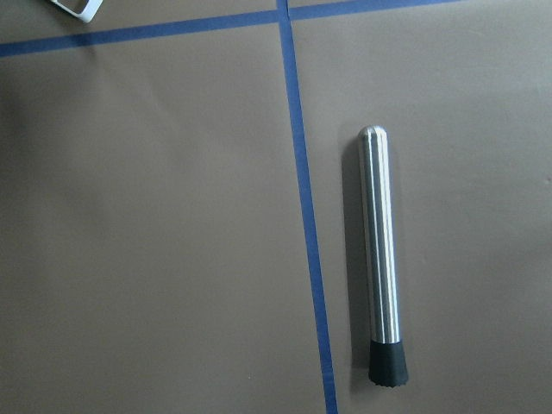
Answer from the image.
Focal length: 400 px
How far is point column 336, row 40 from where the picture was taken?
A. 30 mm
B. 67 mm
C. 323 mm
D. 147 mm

C

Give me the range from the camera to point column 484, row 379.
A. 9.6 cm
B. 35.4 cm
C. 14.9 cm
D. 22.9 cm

B

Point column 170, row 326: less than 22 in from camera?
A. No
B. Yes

B

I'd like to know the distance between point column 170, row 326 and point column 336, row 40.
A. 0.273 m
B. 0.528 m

A

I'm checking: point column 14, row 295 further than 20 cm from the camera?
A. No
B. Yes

B

